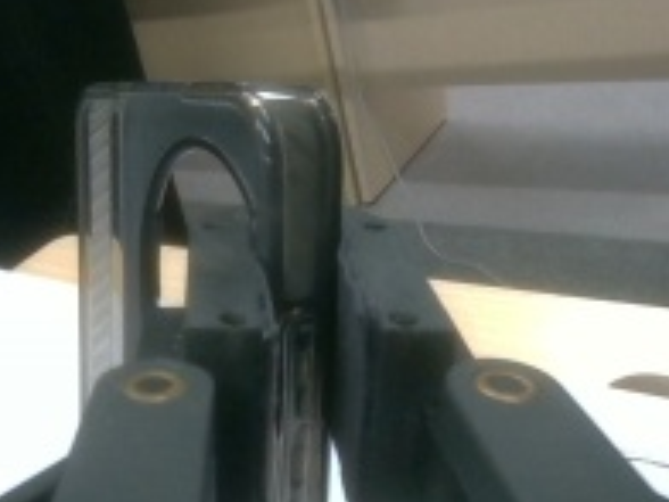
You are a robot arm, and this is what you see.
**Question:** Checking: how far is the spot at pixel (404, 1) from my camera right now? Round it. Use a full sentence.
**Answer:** The spot at pixel (404, 1) has a depth from the camera of 163 centimetres.

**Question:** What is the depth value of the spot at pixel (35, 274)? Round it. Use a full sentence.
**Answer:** The distance between the lens and the spot at pixel (35, 274) is 64 centimetres.

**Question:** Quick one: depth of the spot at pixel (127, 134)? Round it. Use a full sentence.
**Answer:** The distance between the lens and the spot at pixel (127, 134) is 11 centimetres.

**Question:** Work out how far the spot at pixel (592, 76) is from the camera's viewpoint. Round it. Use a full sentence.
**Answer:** The depth of the spot at pixel (592, 76) is 158 centimetres.

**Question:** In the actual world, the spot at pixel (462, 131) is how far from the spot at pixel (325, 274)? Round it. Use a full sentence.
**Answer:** Taking depth into account, the spot at pixel (462, 131) and the spot at pixel (325, 274) are 222 centimetres apart.

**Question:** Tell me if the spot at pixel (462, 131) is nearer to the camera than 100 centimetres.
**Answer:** no

